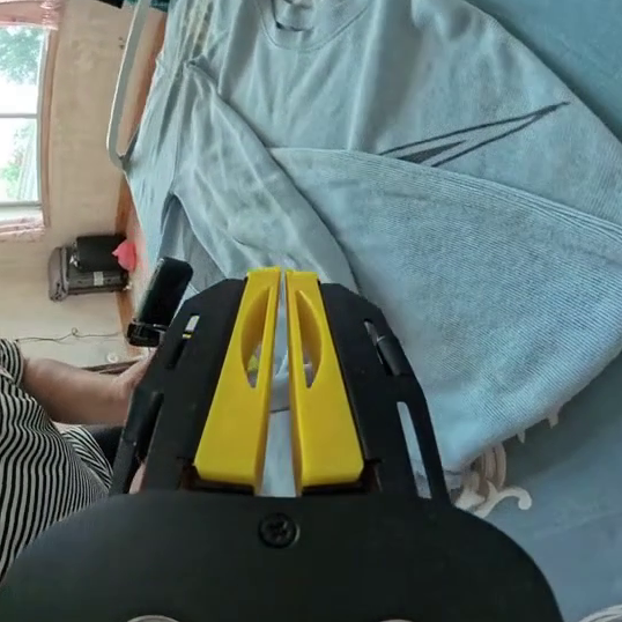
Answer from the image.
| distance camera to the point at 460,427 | 10.3 inches |
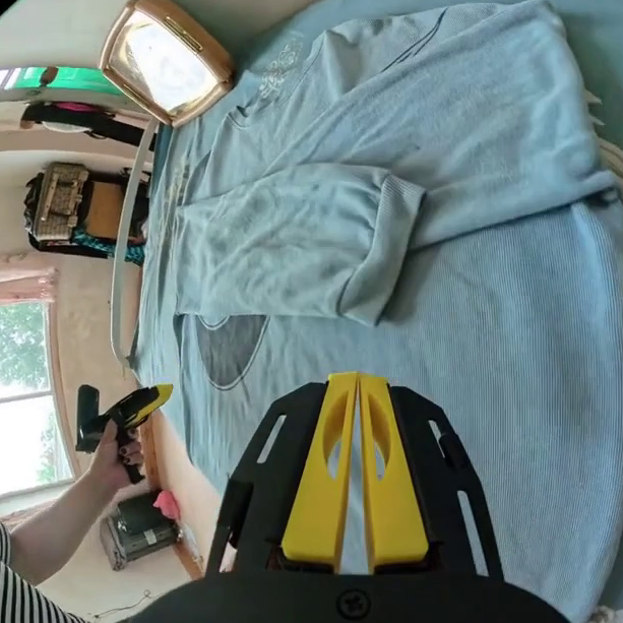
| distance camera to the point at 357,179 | 12.9 inches |
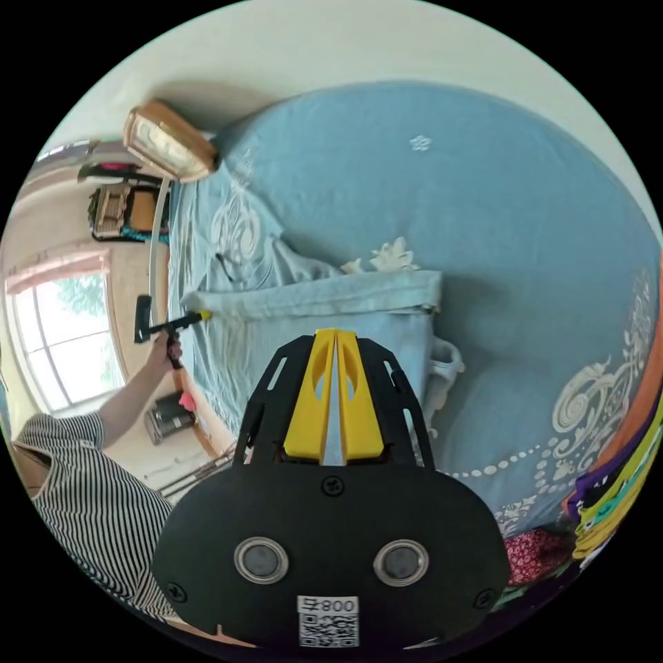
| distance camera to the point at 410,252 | 9.5 inches |
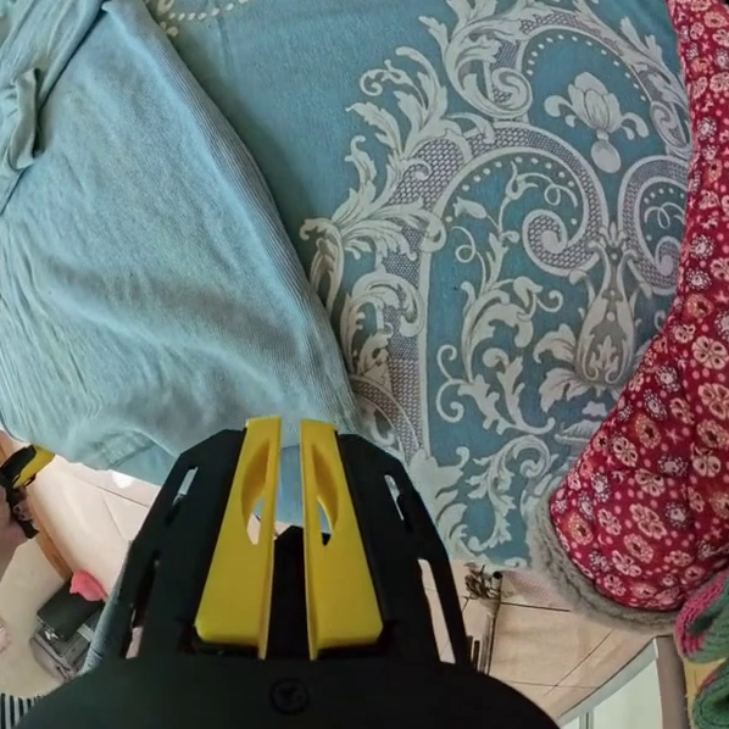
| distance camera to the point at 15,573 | 83.3 inches |
